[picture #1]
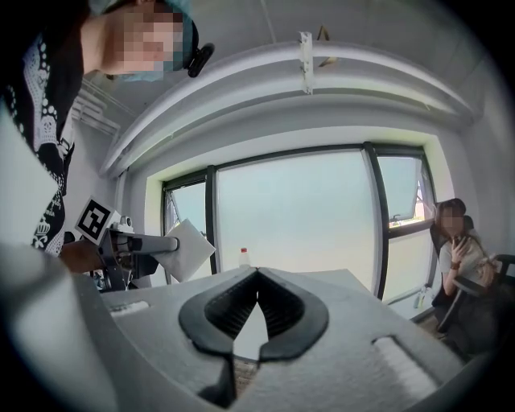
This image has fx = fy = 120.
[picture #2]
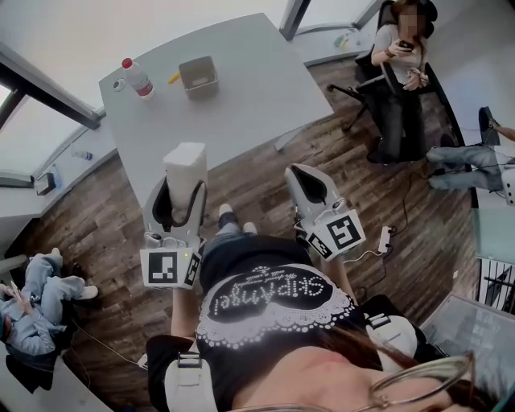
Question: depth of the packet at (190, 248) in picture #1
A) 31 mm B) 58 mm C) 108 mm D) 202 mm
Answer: D

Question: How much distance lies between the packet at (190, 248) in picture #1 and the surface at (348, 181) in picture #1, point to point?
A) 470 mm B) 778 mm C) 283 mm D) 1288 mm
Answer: D

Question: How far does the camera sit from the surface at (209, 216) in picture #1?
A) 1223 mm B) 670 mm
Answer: A

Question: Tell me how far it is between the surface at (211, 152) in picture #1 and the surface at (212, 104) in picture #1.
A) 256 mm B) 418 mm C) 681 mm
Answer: B

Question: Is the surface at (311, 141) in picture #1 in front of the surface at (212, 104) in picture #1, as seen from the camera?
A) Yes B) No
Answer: B

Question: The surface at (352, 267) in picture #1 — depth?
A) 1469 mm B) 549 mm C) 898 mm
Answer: C

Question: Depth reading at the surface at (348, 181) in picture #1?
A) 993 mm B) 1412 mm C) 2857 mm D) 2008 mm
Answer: A

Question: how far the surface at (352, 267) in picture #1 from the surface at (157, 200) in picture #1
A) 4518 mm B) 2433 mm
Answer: B

